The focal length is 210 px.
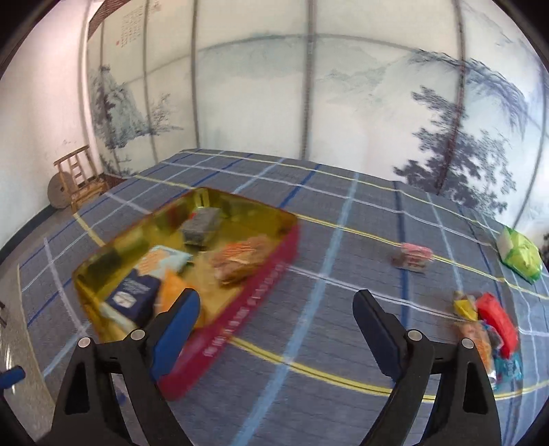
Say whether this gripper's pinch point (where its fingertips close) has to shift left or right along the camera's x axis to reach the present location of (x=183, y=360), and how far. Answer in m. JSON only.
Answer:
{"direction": "left", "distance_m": 0.066}

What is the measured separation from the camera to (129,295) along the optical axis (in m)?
0.180

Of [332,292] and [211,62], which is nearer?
[332,292]

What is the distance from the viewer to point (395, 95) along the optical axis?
0.461 m

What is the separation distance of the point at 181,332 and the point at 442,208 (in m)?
0.563

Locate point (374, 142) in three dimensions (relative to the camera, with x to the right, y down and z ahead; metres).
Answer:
(0.317, -0.290, 0.583)

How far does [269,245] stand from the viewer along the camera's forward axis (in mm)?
253

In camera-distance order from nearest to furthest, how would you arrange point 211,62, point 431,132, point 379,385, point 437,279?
point 379,385 < point 437,279 < point 431,132 < point 211,62

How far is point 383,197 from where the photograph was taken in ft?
1.348

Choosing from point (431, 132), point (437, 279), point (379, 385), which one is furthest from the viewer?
point (431, 132)

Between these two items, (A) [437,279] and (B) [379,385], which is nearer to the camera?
(B) [379,385]

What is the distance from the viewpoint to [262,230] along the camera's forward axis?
29.7 centimetres

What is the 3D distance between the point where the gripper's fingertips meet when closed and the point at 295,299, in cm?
9.4

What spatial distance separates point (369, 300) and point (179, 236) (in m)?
0.276

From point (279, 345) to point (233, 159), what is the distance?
52.3 cm

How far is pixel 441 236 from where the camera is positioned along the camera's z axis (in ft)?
1.001

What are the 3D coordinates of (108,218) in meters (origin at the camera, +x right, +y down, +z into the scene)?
(-0.340, -0.029, 0.331)

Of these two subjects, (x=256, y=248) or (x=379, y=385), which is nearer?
(x=379, y=385)

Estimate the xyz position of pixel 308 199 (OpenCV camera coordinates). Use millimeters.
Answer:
(62, -62, 389)

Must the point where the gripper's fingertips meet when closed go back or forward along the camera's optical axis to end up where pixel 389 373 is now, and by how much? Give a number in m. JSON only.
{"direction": "back", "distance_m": 0.071}

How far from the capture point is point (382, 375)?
0.461 feet

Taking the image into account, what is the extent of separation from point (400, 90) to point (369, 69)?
4.46 inches

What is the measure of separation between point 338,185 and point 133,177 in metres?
0.561

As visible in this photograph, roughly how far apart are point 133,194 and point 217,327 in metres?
0.428

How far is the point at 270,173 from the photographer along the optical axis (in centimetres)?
48.4

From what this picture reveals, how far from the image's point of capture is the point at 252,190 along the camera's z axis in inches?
16.28

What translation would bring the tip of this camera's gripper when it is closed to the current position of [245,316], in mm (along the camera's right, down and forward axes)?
(-29, 43, 56)
